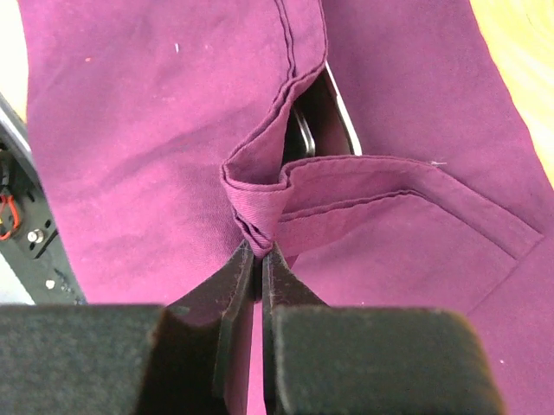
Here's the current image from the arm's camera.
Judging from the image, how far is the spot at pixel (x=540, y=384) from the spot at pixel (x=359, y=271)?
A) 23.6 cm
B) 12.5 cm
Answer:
B
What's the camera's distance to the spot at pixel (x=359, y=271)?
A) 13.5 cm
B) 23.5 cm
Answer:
B
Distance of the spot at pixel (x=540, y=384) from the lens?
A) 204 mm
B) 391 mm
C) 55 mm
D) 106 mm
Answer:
A
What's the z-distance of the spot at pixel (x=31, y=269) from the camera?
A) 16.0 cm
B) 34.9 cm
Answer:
B
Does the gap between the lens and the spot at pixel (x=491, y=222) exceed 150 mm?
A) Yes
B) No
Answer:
A
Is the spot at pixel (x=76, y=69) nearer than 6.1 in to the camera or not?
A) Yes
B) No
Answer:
B
